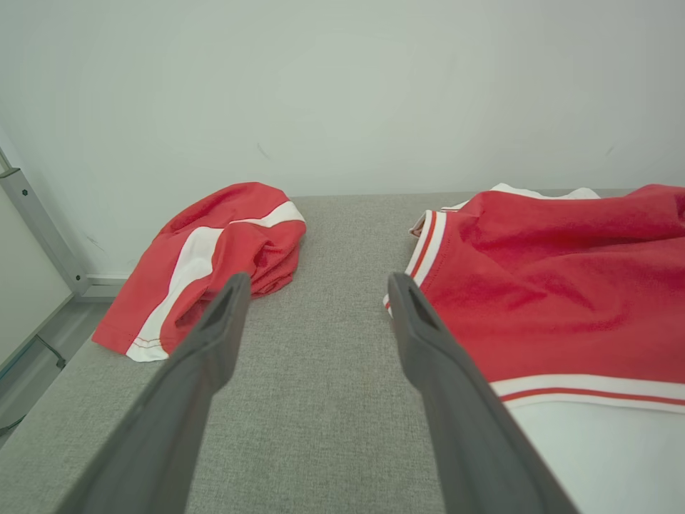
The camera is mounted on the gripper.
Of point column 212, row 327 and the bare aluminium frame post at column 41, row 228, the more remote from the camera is the bare aluminium frame post at column 41, row 228.
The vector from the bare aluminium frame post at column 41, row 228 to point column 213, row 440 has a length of 70.7 cm.
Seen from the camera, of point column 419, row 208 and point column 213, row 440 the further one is point column 419, row 208.
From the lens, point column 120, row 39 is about 50.0 cm away.
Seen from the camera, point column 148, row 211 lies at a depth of 66.6 cm.
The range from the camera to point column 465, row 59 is 50.3 cm.
